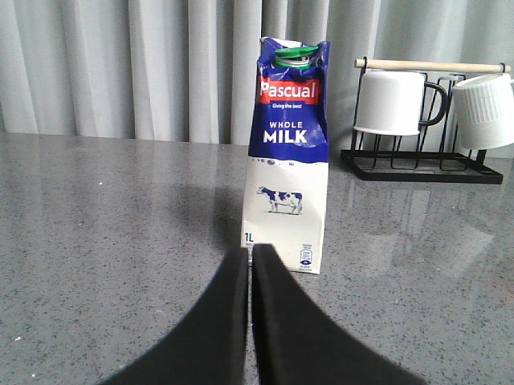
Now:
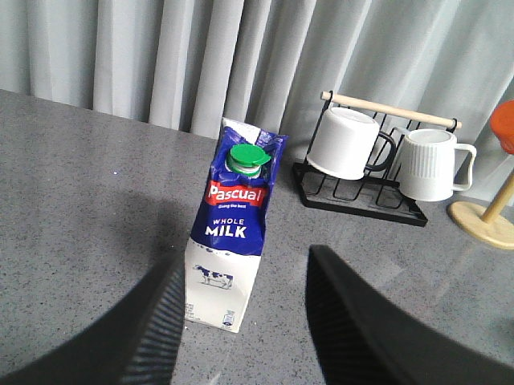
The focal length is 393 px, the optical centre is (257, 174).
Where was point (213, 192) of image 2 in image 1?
[264, 88]
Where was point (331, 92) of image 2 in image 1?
[365, 58]
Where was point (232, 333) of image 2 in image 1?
[313, 274]
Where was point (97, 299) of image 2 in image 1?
[162, 258]
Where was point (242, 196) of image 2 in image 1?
[295, 93]
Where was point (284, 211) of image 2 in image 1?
[342, 185]
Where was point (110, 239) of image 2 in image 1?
[167, 217]
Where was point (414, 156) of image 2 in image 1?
[468, 102]
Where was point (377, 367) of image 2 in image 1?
on the gripper
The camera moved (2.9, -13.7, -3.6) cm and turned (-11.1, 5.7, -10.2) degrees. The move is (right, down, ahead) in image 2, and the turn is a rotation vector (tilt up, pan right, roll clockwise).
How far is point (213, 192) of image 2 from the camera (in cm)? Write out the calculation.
In image 1: (264, 88)
Lens distortion: small
Corrected for the turn = (264, 88) rotated by (11.1, -5.7, 10.2) degrees = (247, 3)
Parallax in y = 3 − 192 = -189 px
Pixels from centre = 3 − 174 = -171 px
Depth = (focal length × move down − pixels from centre × move ahead) / parallax = (393 × (-13.7) − (-171) × (-3.6)) / (-189) = (-5384.1 − 615.6) / (-189) = -5999.7 / (-189) = 31.7 cm
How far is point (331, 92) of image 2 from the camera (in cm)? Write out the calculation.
In image 1: (365, 58)
Lens distortion: small
Corrected for the turn = (365, 58) rotated by (11.1, -5.7, 10.2) degrees = (357, -7)
Parallax in y = -7 − 92 = -99 px
Pixels from centre = -7 − 174 = -181 px
Depth = (focal length × move down − pixels from centre × move ahead) / parallax = (393 × (-13.7) − (-181) × (-3.6)) / (-99) = (-5384.1 − 651.6) / (-99) = -6035.7 / (-99) = 61.0 cm
